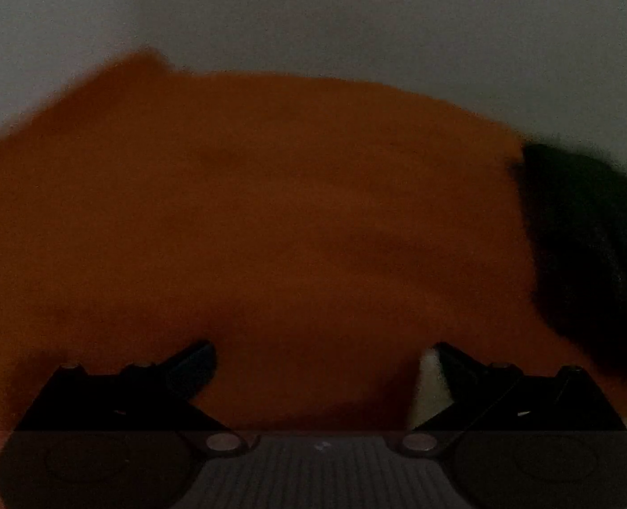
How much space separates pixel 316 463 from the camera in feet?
0.172

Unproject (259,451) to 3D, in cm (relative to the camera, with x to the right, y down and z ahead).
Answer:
(-1.1, 3.7, 5.5)

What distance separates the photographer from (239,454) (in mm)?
55

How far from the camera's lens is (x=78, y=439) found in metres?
0.050

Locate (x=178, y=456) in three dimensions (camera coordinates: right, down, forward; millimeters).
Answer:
(-26, 38, 51)

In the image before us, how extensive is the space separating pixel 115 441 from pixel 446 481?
6.5 cm

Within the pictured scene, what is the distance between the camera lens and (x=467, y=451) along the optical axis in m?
0.051

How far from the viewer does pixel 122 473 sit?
0.142 feet

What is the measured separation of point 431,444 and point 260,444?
0.034 meters

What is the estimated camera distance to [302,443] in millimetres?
59

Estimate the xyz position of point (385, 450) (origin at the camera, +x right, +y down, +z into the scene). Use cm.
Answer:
(1.4, 3.7, 5.5)

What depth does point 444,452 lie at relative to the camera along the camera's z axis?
0.053 m

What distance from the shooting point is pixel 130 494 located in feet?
0.127

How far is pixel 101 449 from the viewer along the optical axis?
0.049 metres
